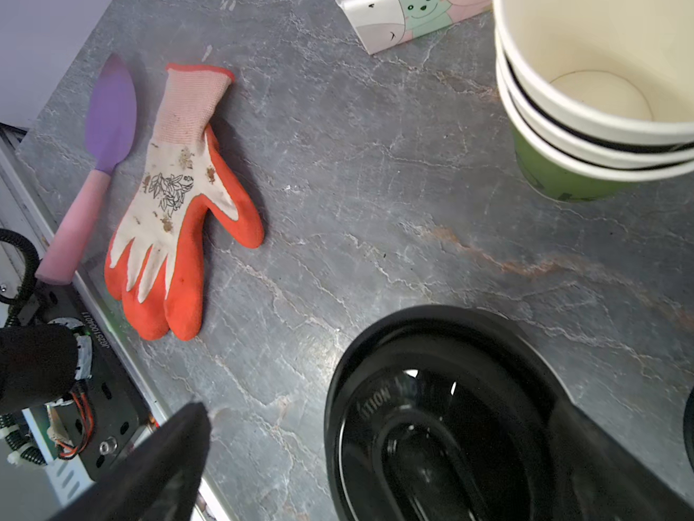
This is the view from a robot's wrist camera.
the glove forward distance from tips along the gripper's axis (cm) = 21.0
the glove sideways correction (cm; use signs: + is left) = +15.3
